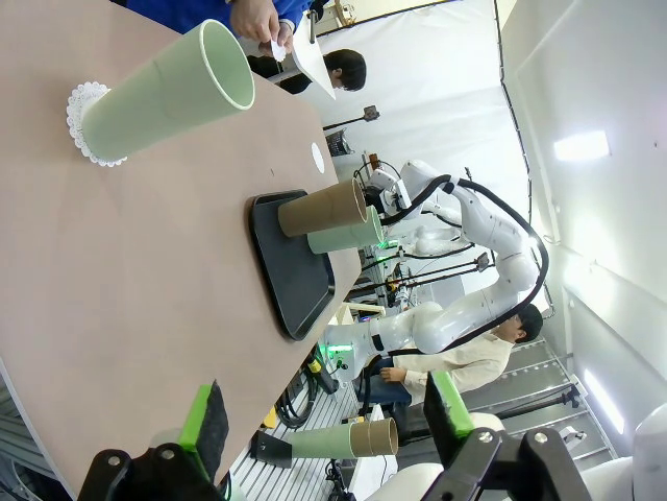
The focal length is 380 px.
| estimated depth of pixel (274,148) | 2.6 feet |
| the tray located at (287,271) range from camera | 2.3 feet |
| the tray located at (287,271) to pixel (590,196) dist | 10.0 feet |
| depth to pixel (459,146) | 10.4 feet |
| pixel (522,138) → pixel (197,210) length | 12.2 feet |
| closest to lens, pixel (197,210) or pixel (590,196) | Pixel (197,210) |
